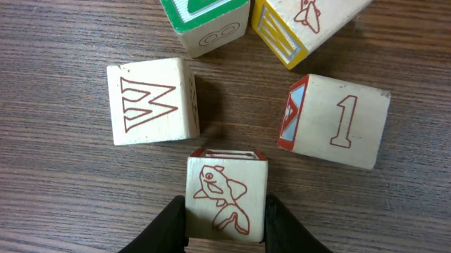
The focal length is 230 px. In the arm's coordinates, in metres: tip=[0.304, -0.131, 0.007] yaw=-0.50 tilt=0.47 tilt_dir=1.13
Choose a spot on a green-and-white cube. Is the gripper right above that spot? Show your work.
Green-and-white cube: pixel (208, 21)
Going straight down, the gripper lands at: (223, 208)
Error right in the image ≈ -0.005 m
Error up in the image ≈ 0.072 m
Image right, in the arm's axes = (cos(yaw), sin(yaw)) = (cos(-0.50), sin(-0.50)) = (0.878, -0.479)
Image up, in the arm's axes = (-sin(yaw), cos(yaw)) = (0.479, 0.878)
Move = error right × image right + error up × image up = -0.005 × (0.878, -0.479) + 0.072 × (0.479, 0.878) = (0.030, 0.066) m
Goal = tip + move = (0.304, -0.131) + (0.030, 0.066) = (0.334, -0.065) m
Distance to move = √(0.030² + 0.066²) = 0.072 m
Lined up (within 0.02 m)? 0.072 ≥ 0.02, so no
